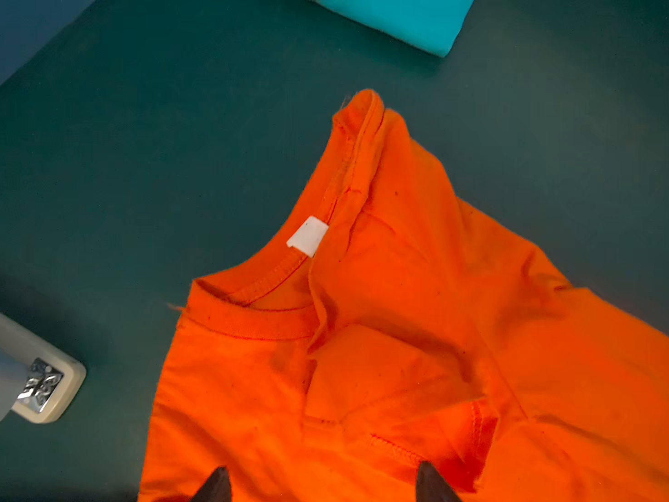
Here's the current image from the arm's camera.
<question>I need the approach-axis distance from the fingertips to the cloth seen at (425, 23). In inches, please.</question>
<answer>9.9in forward.</answer>
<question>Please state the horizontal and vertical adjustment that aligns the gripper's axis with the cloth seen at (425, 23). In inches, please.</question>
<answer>Shift 3.4in to the right and 6.0in up.</answer>
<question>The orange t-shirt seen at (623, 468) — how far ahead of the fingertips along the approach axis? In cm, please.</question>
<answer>7.4cm in the pointing direction.</answer>
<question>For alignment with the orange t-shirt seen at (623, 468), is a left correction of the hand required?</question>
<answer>no</answer>
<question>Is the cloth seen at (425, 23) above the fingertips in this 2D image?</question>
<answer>Yes.</answer>
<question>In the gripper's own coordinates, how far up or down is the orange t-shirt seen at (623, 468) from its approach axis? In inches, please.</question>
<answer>It's 4.8in down in the gripper's frame.</answer>
